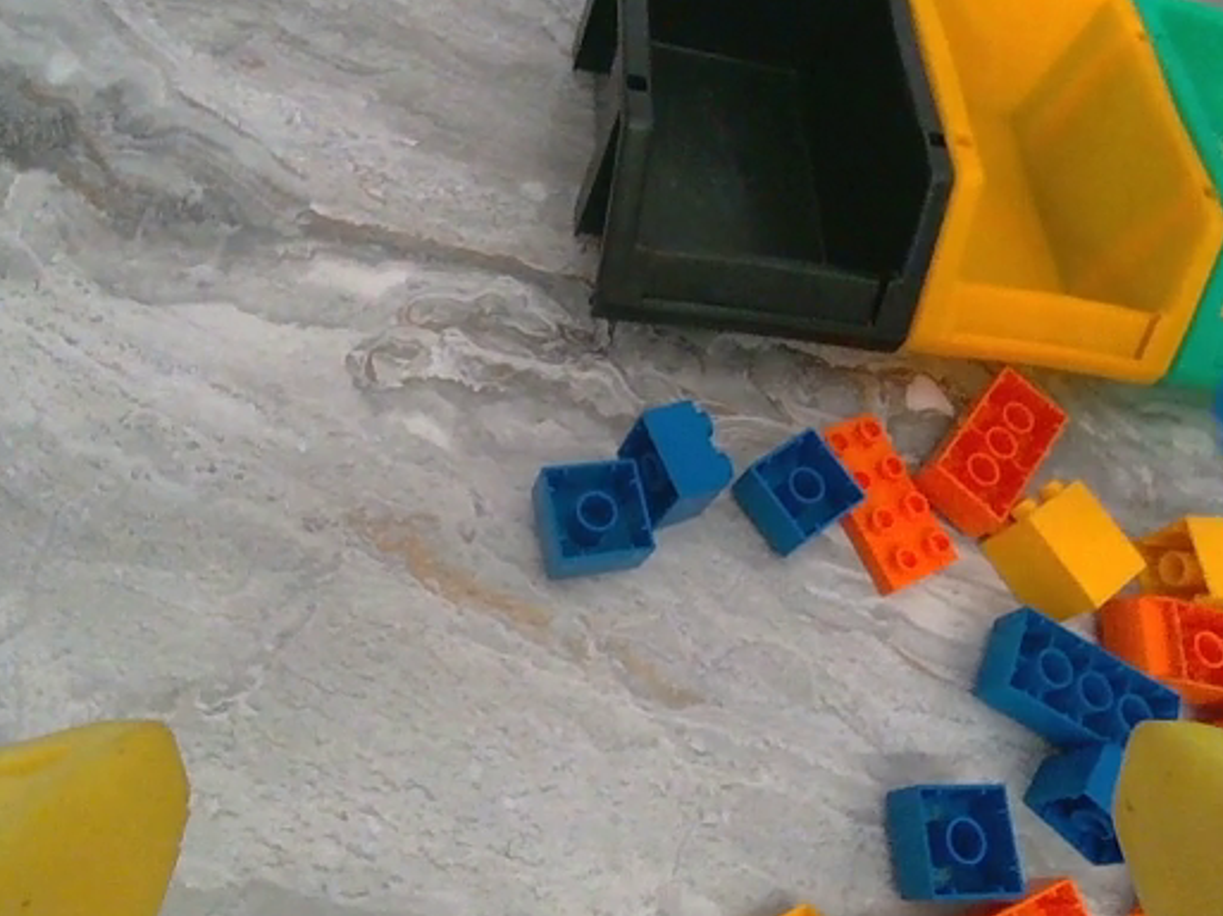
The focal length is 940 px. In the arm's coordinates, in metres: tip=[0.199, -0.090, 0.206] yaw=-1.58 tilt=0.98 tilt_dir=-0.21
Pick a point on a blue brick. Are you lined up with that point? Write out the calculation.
Blue brick: pixel (950, 828)
Where the gripper would land if lowered straight down: (452, 881)
Offset right in the image ≈ 0.145 m
Offset up in the image ≈ 0.015 m
Image right, in the arm's axes = (cos(yaw), sin(yaw)) = (cos(-1.58), sin(-1.58)) = (-0.009, -1.000)
Image up, in the arm's axes = (-sin(yaw), cos(yaw)) = (1.000, -0.009)
Move = offset right × image right + offset up × image up = 0.145 × (-0.009, -1.000) + 0.015 × (1.000, -0.009) = (0.014, -0.145) m
Goal = tip + move = (0.199, -0.090) + (0.014, -0.145) = (0.213, -0.235) m
Length of the move = √(0.014² + (-0.145)²) = 0.146 m
Lined up (within 0.02 m)? 0.146 ≥ 0.02, so no
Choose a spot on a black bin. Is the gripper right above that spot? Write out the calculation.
Black bin: pixel (771, 177)
Where the gripper would land if lowered straight down: (452, 881)
Offset right in the image ≈ 0.110 m
Offset up in the image ≈ 0.279 m
Image right, in the arm's axes = (cos(yaw), sin(yaw)) = (cos(-1.58), sin(-1.58)) = (-0.009, -1.000)
Image up, in the arm's axes = (-sin(yaw), cos(yaw)) = (1.000, -0.009)
Move = offset right × image right + offset up × image up = 0.110 × (-0.009, -1.000) + 0.279 × (1.000, -0.009) = (0.278, -0.113) m
Goal = tip + move = (0.199, -0.090) + (0.278, -0.113) = (0.477, -0.203) m
Length of the move = √(0.278² + (-0.113)²) = 0.300 m
Lined up (within 0.02 m)? 0.300 ≥ 0.02, so no
